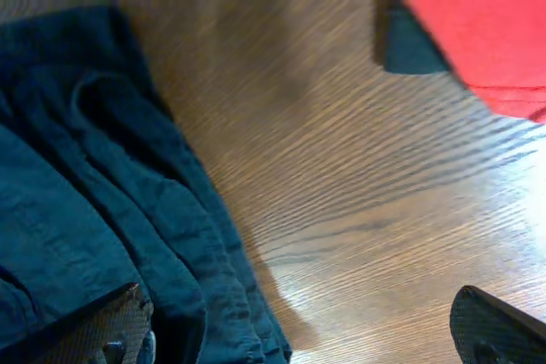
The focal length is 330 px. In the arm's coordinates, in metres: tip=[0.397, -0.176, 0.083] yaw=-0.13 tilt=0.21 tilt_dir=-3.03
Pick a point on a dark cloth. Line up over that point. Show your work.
Dark cloth: pixel (414, 46)
Going straight down, the gripper lands at: (335, 170)
Error right in the picture ≈ 0.029 m
Error up in the picture ≈ 0.062 m
Picture right, in the arm's axes = (cos(yaw), sin(yaw)) = (cos(-0.13), sin(-0.13)) = (0.992, -0.130)
Picture up, in the arm's axes = (-sin(yaw), cos(yaw)) = (0.130, 0.992)
Move = error right × picture right + error up × picture up = 0.029 × (0.992, -0.130) + 0.062 × (0.130, 0.992) = (0.037, 0.058) m
Target = tip + move = (0.397, -0.176) + (0.037, 0.058) = (0.434, -0.118) m
Distance to move = √(0.037² + 0.058²) = 0.069 m
Already lined up (within 0.02 m)? 0.069 ≥ 0.02, so no
